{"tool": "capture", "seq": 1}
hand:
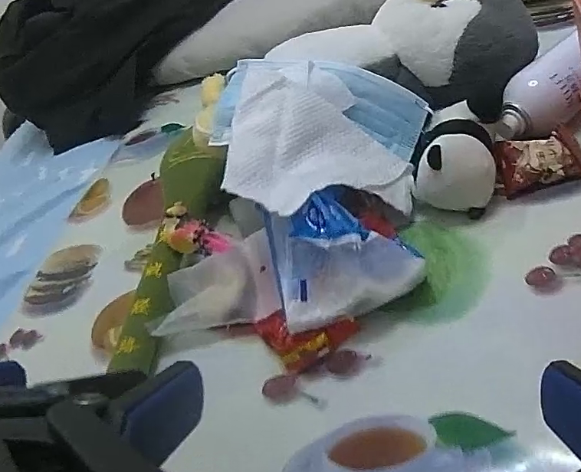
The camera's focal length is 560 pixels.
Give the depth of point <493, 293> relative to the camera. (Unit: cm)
33.6 cm

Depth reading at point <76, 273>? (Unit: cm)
55.0 cm

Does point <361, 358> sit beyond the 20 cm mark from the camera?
yes

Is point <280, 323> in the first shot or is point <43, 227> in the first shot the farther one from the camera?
point <43, 227> in the first shot

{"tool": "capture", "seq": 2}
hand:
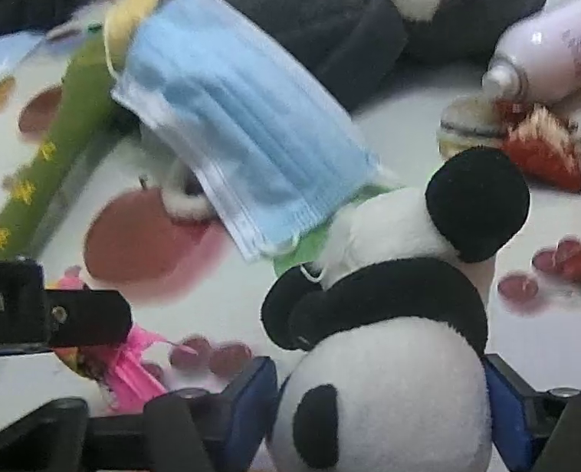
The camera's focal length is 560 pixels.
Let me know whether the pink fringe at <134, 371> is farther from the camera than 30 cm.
no

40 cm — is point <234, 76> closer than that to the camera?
yes

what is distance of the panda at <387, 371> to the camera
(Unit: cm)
10.8 cm

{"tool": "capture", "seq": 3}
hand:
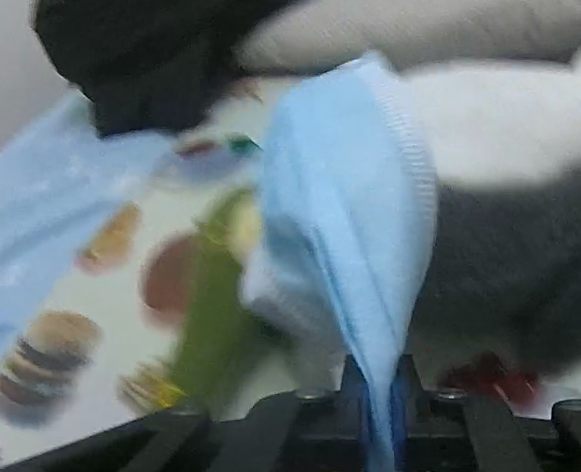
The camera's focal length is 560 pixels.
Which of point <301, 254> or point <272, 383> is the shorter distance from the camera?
point <301, 254>

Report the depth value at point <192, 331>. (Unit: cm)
30.8 cm

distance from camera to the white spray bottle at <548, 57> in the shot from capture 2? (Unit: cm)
31.8 cm

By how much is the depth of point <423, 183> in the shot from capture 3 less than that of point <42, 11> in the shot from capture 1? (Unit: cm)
66.2 cm

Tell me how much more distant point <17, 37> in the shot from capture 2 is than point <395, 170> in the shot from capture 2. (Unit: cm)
31.2 cm

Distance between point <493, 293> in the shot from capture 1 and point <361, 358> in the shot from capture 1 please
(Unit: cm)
9.2 cm

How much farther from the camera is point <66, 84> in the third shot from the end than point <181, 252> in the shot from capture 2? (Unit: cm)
50.2 cm

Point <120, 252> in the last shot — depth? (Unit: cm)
46.7 cm

